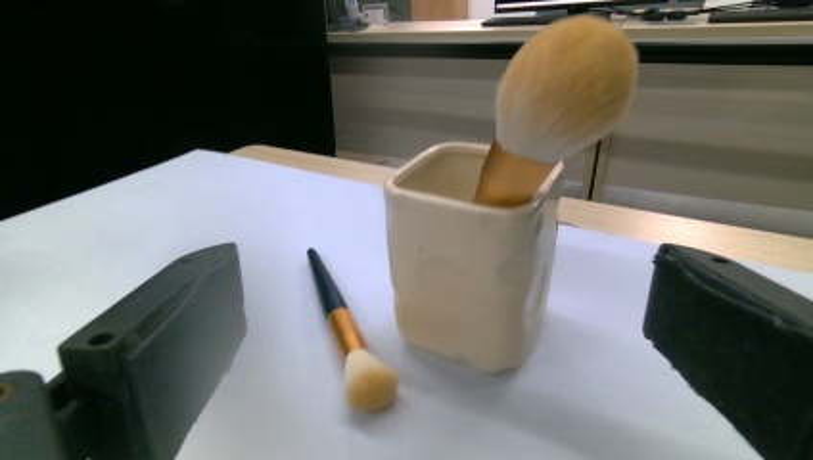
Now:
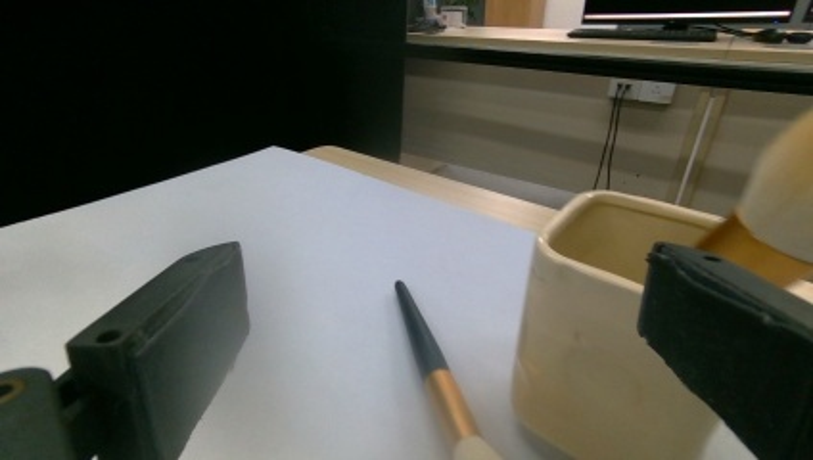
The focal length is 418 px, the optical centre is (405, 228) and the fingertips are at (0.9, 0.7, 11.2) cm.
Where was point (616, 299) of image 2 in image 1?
[440, 215]
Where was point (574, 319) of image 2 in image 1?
[416, 237]
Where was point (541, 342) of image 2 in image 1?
[399, 263]
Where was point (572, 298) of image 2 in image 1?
[412, 220]
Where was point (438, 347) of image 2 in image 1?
[339, 294]
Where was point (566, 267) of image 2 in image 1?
[403, 197]
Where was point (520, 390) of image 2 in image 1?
[399, 312]
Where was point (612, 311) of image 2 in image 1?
[441, 225]
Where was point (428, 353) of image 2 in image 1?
[331, 299]
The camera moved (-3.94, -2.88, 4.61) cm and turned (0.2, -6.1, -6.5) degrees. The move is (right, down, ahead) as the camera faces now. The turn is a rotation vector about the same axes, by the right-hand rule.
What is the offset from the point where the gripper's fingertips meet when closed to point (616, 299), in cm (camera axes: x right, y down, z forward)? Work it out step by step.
Match in image 1: (440, 215)
Lens distortion: small
Corrected for the turn = (440, 215) rotated by (-0.2, 6.1, 6.5) degrees = (486, 223)
Parallax in x = 486 − 616 = -130 px
Pixels from centre = 486 − 405 = 81 px
Depth = (focal length × move right − pixels from centre × move ahead) ÷ parallax = (418 × (-3.94) − 81 × 4.61) ÷ (-130) = (-1646.92 − 373.41) ÷ (-130) = -2020.33 ÷ (-130) = 15.5 cm
Right of the camera = (x − centre x) × depth ÷ focal length = (616 − 405) × 15.5 ÷ 418 = 7.8 cm
Down from the camera = (y − centre y) × depth ÷ focal length = (299 − 228) × 15.5 ÷ 418 = 2.6 cm
From the fingertips = (right, down, depth) − fingertips = (7.8, 2.6, 15.5) − (0.9, 0.7, 11.2) = (6.9, 1.9, 4.3) cm
Between the fingers? no
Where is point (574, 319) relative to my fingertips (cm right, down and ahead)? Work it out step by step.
Match in image 1: (416, 237)
Lens distortion: small
Corrected for the turn = (416, 237) rotated by (-0.2, 6.1, 6.5) degrees = (460, 242)
Parallax in x = 460 − 574 = -114 px
Pixels from centre = 460 − 405 = 55 px
Depth = (focal length × move right − pixels from centre × move ahead) ÷ parallax = (418 × (-3.94) − 55 × 4.61) ÷ (-114) = (-1646.92 − 253.55) ÷ (-114) = -1900.47 ÷ (-114) = 16.7 cm
Right of the camera = (x − centre x) × depth ÷ focal length = (574 − 405) × 16.7 ÷ 418 = 6.8 cm
Down from the camera = (y − centre y) × depth ÷ focal length = (319 − 228) × 16.7 ÷ 418 = 3.6 cm
From the fingertips = (right, down, depth) − fingertips = (6.8, 3.6, 16.7) − (0.9, 0.7, 11.2) = (5.9, 2.9, 5.5) cm
Between the fingers? no
